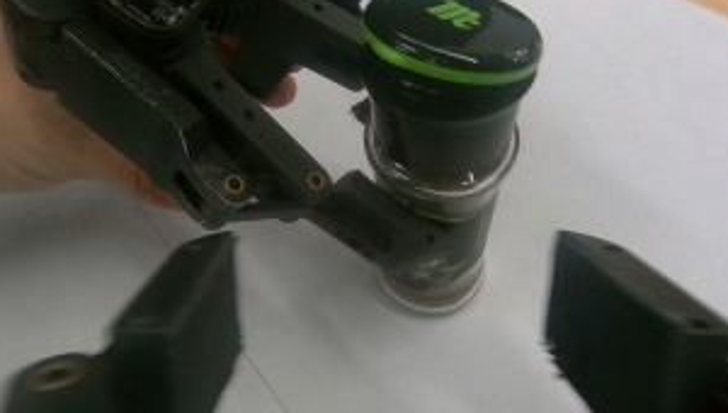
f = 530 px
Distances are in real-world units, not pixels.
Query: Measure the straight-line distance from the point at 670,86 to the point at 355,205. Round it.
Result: around 20 cm
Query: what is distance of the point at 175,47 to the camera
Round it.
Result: around 12 cm
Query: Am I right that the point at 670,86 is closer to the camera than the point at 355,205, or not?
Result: nope
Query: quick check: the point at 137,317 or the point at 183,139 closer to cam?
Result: the point at 137,317
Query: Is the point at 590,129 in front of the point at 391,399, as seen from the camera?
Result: nope
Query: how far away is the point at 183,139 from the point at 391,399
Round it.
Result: around 11 cm
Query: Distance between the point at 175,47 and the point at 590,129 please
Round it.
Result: around 19 cm
